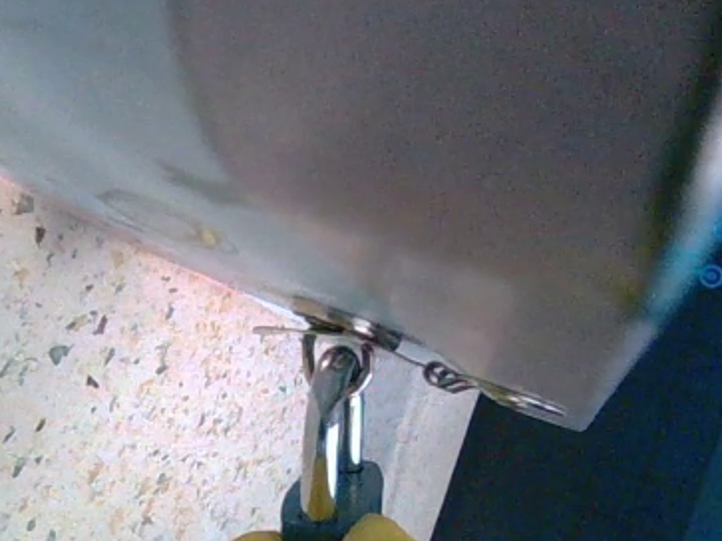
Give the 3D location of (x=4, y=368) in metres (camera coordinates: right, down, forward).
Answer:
(-0.051, 0.014, 0.106)

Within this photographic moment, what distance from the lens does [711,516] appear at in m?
0.589

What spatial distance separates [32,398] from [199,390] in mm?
53

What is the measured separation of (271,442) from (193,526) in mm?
37

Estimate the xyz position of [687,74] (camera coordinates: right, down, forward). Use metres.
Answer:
(0.020, -0.012, 0.049)

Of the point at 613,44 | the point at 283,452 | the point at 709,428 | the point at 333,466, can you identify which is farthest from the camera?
the point at 709,428

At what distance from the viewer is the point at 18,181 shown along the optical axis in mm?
95

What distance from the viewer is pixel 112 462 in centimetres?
14.0

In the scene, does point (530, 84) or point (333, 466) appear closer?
point (530, 84)

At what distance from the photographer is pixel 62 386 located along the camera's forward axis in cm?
11.9

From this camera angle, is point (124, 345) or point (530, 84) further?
point (124, 345)

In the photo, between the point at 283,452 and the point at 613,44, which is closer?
the point at 613,44

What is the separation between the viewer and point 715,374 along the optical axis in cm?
60.2

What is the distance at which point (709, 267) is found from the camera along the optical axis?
24.17 inches

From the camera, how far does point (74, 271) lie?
114mm

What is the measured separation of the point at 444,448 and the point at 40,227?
429mm

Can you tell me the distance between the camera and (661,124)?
0.051 m

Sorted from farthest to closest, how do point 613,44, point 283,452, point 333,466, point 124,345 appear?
point 283,452 > point 124,345 > point 333,466 > point 613,44

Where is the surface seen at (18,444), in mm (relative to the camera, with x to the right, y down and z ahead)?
(-52, 27, 113)

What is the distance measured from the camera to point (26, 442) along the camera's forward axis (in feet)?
0.376

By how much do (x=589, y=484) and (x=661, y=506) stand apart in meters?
0.053

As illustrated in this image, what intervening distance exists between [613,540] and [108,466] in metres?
0.551
